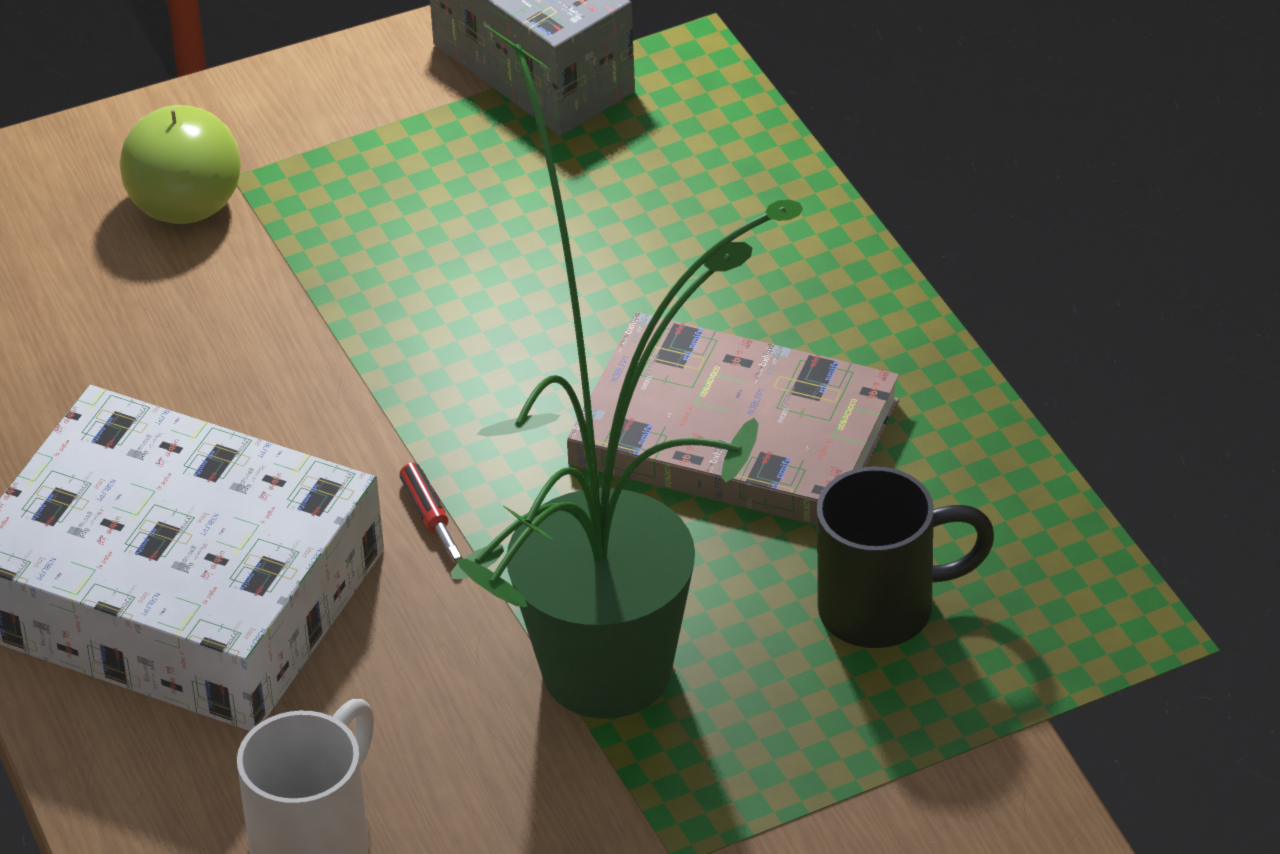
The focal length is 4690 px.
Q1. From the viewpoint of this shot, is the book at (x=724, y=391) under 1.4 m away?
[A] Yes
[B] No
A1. B

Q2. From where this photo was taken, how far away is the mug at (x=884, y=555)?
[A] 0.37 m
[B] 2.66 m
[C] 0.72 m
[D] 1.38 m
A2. B

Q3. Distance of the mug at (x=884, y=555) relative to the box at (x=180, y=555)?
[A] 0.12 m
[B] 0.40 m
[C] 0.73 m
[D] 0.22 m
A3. B

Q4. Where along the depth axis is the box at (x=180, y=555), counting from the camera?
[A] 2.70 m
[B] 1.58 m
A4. A

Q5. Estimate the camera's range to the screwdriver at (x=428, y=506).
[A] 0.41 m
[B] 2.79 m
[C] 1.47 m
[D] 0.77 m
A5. B

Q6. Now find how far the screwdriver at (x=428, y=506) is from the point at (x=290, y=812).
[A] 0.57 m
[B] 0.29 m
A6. B

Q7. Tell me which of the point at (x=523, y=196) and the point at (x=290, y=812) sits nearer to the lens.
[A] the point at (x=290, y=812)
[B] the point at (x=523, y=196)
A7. A

